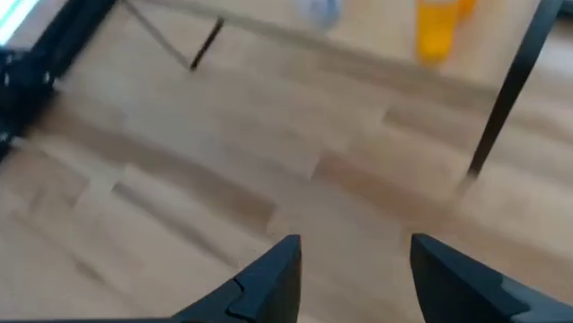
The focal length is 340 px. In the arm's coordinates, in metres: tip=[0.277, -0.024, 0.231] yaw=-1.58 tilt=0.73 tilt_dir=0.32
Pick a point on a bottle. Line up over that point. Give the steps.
Bottle: pixel (438, 38)
Spot straight below the gripper: (410, 284)
Gap right in the image ≈ 0.039 m
Gap up in the image ≈ 0.145 m
Image right, in the arm's axes = (cos(yaw), sin(yaw)) = (cos(-1.58), sin(-1.58)) = (-0.009, -1.000)
Image up, in the arm's axes = (-sin(yaw), cos(yaw)) = (1.000, -0.009)
Move = gap right × image right + gap up × image up = 0.039 × (-0.009, -1.000) + 0.145 × (1.000, -0.009) = (0.145, -0.040) m
Goal = tip + move = (0.277, -0.024) + (0.145, -0.040) = (0.422, -0.064) m
Distance to move = √(0.145² + (-0.040)²) = 0.150 m
Lined up before moving (within 0.02 m)? 0.150 ≥ 0.02, so no
